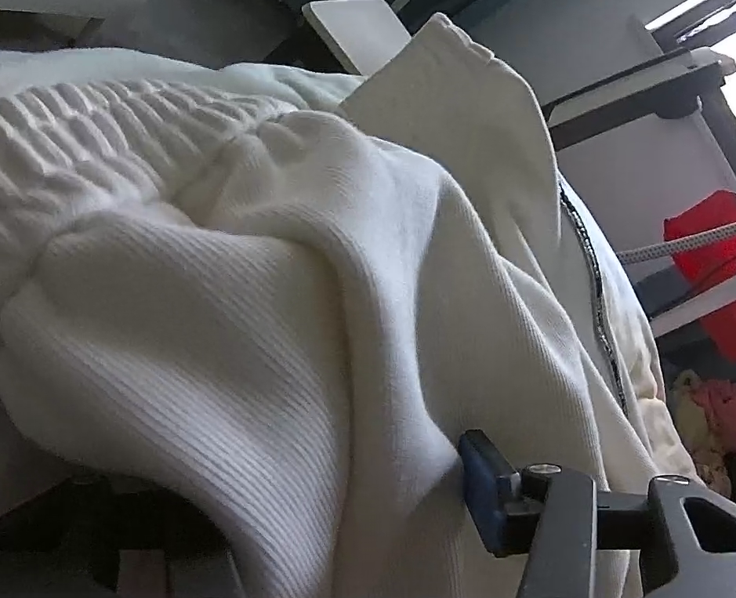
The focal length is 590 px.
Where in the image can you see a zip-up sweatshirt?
(237,261)

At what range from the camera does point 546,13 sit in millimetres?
1539

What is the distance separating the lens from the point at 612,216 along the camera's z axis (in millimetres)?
1532

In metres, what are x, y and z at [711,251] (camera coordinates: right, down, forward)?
(0.684, -0.095, 1.031)

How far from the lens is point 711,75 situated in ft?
2.411

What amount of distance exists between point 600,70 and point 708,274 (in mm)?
790

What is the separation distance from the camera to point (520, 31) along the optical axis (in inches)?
62.58

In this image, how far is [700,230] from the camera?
1123 millimetres

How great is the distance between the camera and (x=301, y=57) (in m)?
0.973

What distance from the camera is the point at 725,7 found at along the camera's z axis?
131.7 centimetres

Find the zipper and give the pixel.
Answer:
(597,283)

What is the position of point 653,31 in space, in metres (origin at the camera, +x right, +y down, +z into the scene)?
(0.810, -0.762, 1.411)

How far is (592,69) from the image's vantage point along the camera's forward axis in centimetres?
152.3
